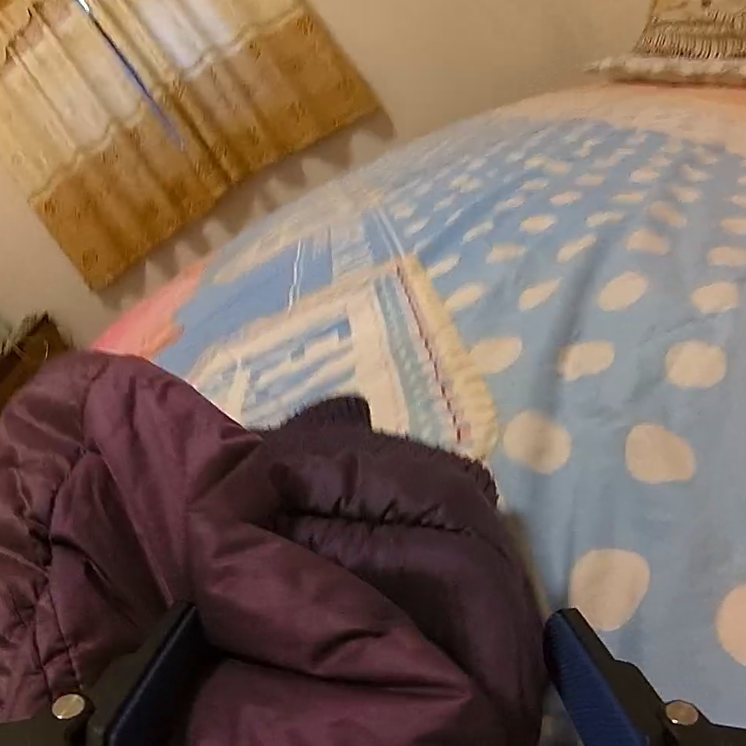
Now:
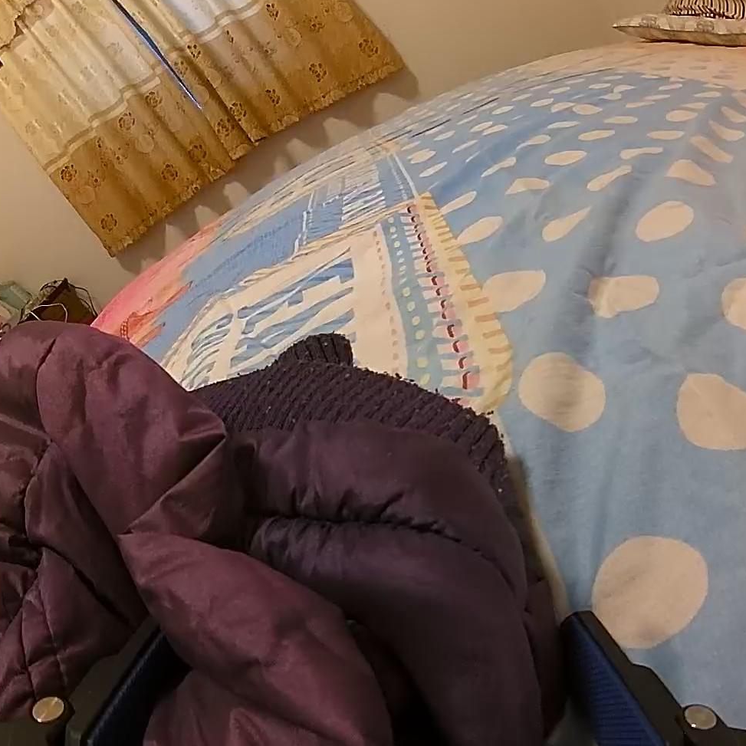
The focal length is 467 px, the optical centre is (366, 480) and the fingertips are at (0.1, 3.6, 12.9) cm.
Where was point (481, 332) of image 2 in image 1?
[470, 392]
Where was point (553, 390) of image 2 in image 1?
[530, 440]
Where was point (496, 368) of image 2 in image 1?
[484, 423]
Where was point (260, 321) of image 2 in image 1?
[265, 372]
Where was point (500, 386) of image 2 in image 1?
[488, 439]
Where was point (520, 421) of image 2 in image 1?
[506, 465]
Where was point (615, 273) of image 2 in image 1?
[579, 340]
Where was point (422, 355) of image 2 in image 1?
[421, 412]
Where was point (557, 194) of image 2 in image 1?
[531, 262]
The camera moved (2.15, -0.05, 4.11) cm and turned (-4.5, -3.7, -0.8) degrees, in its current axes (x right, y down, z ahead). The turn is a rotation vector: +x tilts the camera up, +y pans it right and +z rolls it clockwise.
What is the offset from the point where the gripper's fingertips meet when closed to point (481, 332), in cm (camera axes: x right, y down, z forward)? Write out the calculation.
In image 1: (470, 392)
Lens distortion: too large to triangulate
Depth by eye ≈ 18.5 cm
Right of the camera ≈ 4.8 cm
Down from the camera ≈ -6.2 cm
From the fingertips = (right, down, depth) - fingertips = (4.8, -6.2, 18.5) - (0.1, 3.6, 12.9) = (4.7, -9.8, 5.6) cm
Between the fingers? no
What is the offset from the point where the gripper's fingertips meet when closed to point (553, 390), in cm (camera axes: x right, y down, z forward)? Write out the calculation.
In image 1: (530, 440)
Lens distortion: too large to triangulate
Depth by eye ≈ 14.7 cm
Right of the camera ≈ 6.3 cm
Down from the camera ≈ -3.0 cm
From the fingertips = (right, down, depth) - fingertips = (6.3, -3.0, 14.7) - (0.1, 3.6, 12.9) = (6.2, -6.6, 1.8) cm
Between the fingers? no
